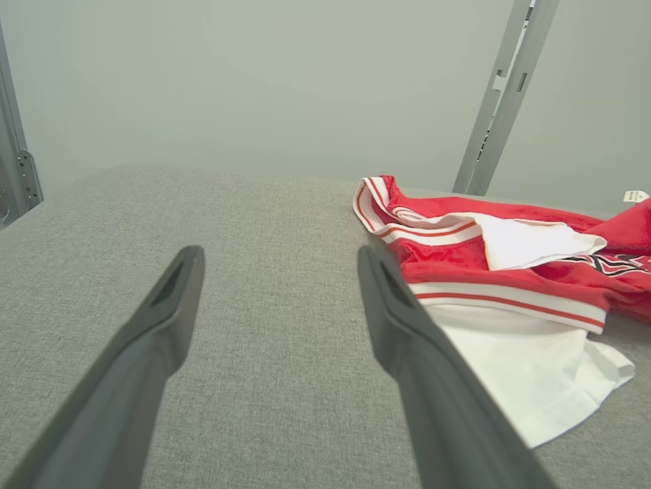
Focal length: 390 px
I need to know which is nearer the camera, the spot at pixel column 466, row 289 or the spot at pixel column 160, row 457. spot at pixel column 160, row 457
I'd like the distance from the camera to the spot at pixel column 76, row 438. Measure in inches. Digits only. 2.0
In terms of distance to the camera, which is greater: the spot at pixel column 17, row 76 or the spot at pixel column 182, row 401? spot at pixel column 17, row 76
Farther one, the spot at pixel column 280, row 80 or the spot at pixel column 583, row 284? spot at pixel column 280, row 80
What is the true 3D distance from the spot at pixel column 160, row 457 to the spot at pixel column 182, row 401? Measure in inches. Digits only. 1.2
